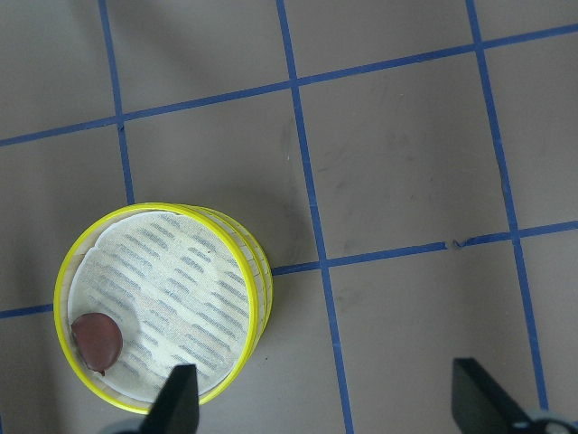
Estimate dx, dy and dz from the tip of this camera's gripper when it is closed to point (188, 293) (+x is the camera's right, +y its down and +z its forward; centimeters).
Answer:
(-12.9, 2.8, 30.7)

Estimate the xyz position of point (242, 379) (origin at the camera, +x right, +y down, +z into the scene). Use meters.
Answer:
(-0.068, 0.216, 0.547)

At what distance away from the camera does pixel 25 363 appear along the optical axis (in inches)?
22.76

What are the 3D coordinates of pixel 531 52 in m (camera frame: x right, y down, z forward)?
(0.297, -0.202, 0.520)

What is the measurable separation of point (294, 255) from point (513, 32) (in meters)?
0.395

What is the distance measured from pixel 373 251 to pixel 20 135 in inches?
20.32

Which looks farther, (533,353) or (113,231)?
(533,353)

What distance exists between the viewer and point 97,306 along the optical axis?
1.565 ft

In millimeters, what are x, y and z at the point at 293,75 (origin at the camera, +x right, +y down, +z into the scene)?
(-2, -183, 550)

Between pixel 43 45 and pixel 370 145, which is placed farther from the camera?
pixel 43 45

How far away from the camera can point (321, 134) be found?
1.785 ft

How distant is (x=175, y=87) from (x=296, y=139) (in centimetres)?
18.1

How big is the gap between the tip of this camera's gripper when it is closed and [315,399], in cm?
41.7

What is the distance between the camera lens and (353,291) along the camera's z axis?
1.757ft

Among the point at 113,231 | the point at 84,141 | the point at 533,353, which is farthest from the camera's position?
the point at 84,141

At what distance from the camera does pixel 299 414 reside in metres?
0.539

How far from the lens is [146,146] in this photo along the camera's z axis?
0.568 m

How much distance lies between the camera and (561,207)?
20.17 inches

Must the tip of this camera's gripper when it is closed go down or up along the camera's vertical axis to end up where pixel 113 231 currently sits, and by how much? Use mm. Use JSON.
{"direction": "up", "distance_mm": 41}

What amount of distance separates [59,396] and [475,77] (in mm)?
698

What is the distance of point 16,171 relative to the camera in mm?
586

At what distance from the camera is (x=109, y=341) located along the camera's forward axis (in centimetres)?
43.9

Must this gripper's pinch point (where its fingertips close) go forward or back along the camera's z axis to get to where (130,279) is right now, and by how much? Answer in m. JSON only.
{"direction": "forward", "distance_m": 0.314}

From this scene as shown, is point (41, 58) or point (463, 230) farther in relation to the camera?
point (41, 58)

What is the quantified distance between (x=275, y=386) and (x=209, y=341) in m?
0.135

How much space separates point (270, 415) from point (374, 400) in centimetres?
13.5

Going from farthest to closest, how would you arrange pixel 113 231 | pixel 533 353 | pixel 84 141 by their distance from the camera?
1. pixel 84 141
2. pixel 533 353
3. pixel 113 231
